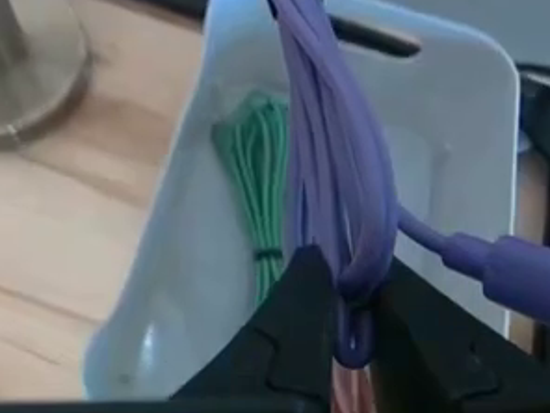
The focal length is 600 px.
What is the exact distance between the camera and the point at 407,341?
74 millimetres

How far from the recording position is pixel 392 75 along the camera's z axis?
29.6 centimetres

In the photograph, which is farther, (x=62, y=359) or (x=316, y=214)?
(x=62, y=359)

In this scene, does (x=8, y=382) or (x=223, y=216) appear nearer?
(x=8, y=382)

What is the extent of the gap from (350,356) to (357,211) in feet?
0.079

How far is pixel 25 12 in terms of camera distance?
12.18 inches

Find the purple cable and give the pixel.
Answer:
(318, 39)

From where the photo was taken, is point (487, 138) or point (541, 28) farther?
point (541, 28)

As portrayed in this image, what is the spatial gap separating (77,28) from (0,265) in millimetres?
124

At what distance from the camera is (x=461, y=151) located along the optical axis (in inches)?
11.73

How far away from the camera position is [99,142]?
306 millimetres

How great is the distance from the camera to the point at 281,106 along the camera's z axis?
305 mm

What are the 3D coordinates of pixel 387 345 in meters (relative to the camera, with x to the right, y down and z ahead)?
(0.015, 0.019, 0.082)

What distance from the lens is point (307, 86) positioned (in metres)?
0.116

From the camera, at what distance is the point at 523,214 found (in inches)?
12.61

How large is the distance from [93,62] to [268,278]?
5.92 inches

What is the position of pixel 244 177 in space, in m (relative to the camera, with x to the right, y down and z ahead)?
(-0.015, -0.014, 0.296)

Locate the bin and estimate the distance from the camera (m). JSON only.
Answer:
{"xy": [476, 131], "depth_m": 0.284}

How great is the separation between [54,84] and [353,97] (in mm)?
225
